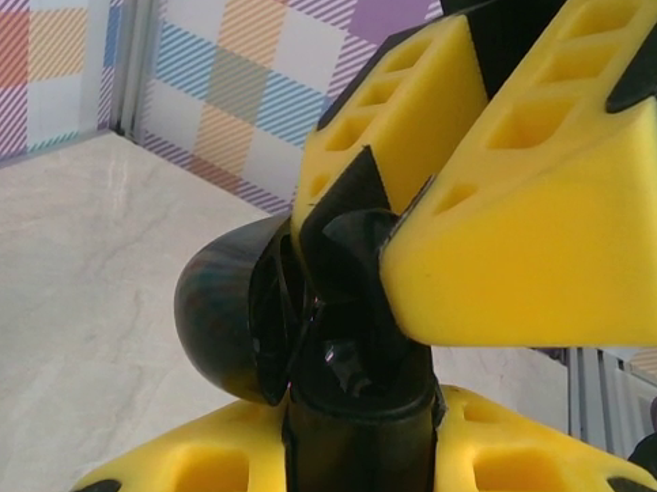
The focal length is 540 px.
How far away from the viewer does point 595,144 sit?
5.8 centimetres

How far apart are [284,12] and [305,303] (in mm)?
689

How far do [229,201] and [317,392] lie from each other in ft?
2.226

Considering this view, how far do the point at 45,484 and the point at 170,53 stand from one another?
0.604m

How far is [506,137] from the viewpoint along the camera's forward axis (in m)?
0.073

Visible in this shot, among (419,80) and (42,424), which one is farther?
(42,424)

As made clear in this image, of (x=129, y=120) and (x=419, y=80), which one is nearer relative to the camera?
(x=419, y=80)

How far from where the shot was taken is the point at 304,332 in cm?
8.2

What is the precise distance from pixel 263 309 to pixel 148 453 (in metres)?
0.024

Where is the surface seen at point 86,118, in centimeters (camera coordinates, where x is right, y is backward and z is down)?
(-35.1, -78.5, -18.5)

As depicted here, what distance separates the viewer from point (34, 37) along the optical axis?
639mm

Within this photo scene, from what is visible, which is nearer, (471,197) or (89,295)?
(471,197)

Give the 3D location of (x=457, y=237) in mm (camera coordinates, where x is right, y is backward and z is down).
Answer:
(16, -66, -1)

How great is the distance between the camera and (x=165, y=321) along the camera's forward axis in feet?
1.723

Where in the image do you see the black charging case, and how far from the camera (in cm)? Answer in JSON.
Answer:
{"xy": [234, 311], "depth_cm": 7.4}

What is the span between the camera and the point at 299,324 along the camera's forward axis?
83mm

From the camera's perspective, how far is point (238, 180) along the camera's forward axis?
83.2 centimetres

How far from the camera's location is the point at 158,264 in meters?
0.589
